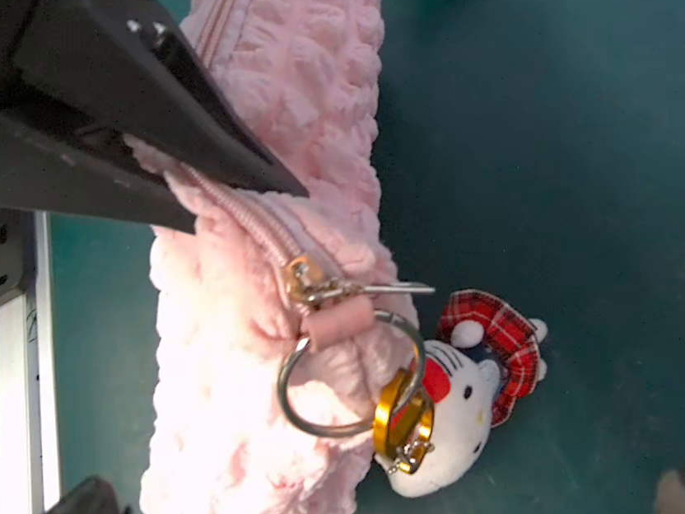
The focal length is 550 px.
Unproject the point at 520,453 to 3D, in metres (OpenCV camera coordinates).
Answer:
(0.085, 0.085, 0.266)

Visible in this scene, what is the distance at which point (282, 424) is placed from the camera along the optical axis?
17.5 cm

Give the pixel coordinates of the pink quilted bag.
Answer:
(288, 90)

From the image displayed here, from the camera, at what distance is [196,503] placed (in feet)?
0.637

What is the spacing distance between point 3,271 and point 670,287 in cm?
41.8

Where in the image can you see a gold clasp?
[403,416]

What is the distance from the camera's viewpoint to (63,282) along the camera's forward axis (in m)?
0.392

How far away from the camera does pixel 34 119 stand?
13.1 centimetres

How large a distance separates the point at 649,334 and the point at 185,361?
214 mm

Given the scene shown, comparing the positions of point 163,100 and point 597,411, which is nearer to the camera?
point 163,100

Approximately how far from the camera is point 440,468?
216mm

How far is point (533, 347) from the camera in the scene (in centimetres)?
24.6

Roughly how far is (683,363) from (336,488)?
174 mm

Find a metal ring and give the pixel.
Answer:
(348, 381)

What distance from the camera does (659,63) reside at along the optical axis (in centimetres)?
31.2

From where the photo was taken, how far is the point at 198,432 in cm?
18.9

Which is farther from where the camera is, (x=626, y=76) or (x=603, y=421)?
(x=626, y=76)

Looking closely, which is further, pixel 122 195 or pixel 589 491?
pixel 589 491

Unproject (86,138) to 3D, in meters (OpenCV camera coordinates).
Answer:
(-0.062, -0.027, 0.137)
